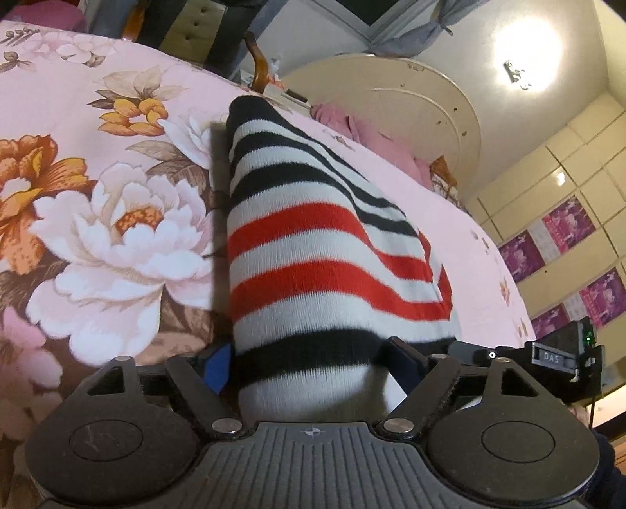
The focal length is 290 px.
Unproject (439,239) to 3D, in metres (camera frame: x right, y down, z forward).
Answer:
(0.209, -0.056, 0.462)

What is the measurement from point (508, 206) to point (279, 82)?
237.3 cm

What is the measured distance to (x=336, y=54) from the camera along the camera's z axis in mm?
1294

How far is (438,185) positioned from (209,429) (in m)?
2.303

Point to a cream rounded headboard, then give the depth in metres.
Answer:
(410,101), 1.565 metres

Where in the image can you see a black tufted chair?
[195,28]

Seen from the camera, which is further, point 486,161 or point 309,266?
point 486,161

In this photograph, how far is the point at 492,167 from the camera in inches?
90.09

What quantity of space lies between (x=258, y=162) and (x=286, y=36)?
1.493 m

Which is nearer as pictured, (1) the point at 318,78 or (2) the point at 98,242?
(2) the point at 98,242

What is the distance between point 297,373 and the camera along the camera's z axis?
121 mm

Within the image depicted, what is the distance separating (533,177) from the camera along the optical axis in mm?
2157

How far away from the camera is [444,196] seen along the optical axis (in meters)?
2.050

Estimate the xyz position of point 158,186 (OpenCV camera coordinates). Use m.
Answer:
(-0.103, -0.057, 0.170)

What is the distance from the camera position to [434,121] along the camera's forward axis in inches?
67.72

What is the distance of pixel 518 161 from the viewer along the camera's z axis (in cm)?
226.2

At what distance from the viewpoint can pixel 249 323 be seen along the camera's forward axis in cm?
13.8

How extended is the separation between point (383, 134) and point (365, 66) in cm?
53.8

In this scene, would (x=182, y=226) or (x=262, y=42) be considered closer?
(x=182, y=226)

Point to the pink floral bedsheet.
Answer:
(118, 118)
